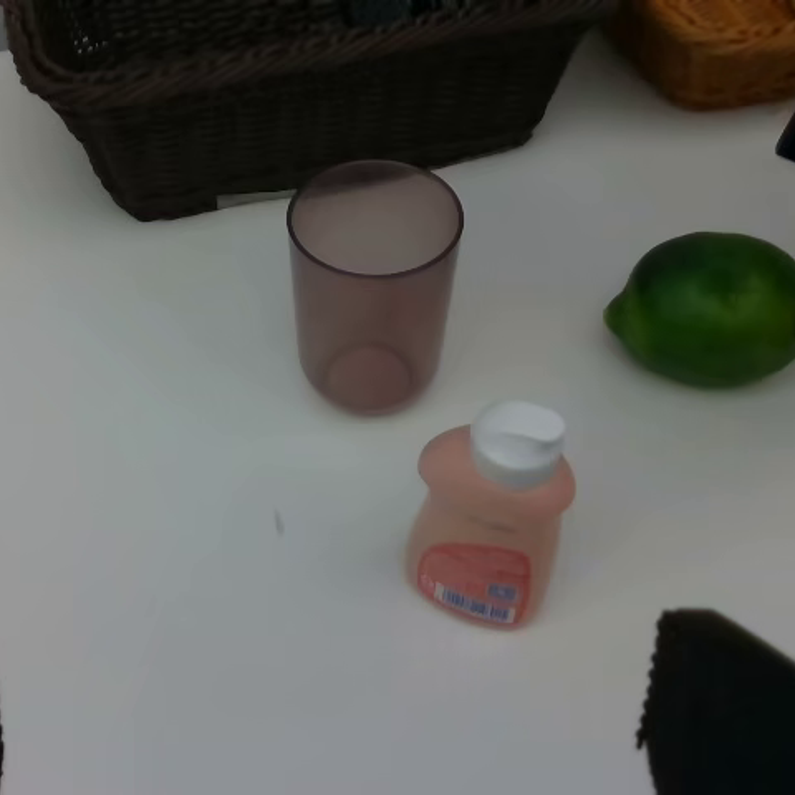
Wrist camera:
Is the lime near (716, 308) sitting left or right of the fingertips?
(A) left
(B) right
(B)
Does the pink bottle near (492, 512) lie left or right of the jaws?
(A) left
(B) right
(B)
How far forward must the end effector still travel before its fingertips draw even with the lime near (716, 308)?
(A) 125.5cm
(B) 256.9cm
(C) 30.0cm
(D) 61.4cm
(C)
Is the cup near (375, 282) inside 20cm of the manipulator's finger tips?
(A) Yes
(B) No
(B)
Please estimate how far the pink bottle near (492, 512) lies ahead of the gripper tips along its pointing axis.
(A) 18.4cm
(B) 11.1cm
(A)
